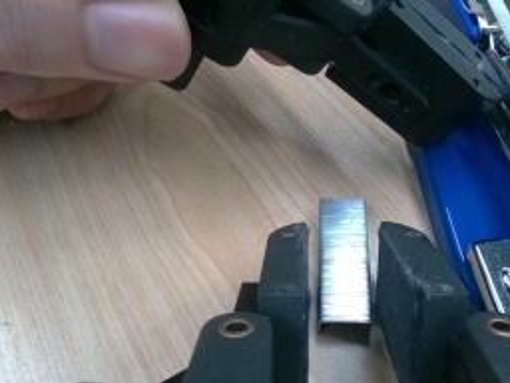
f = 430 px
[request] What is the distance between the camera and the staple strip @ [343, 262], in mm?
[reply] Around 96 mm.
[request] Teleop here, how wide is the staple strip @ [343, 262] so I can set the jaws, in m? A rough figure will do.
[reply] I'd put it at 0.01 m.
